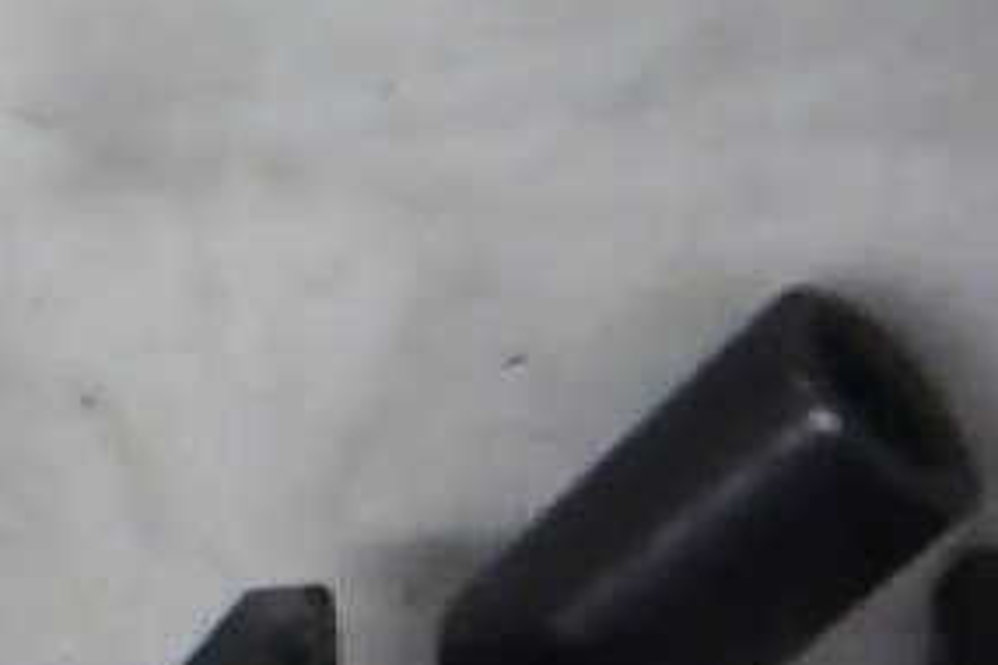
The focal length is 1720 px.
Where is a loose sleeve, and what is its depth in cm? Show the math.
Position in the image: (702, 551)
Edges: (605, 452), (785, 662)
Span in the image = sqrt((785 - 605)^2 + (662 - 452)^2) = 277 px
Real span ≈ 1.7 cm
Distance = focal length * real span / span in the image = 1720 * 1.7 / 277 = 10.6 cm
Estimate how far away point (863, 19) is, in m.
0.101
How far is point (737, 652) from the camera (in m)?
0.106
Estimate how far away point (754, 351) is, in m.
0.105
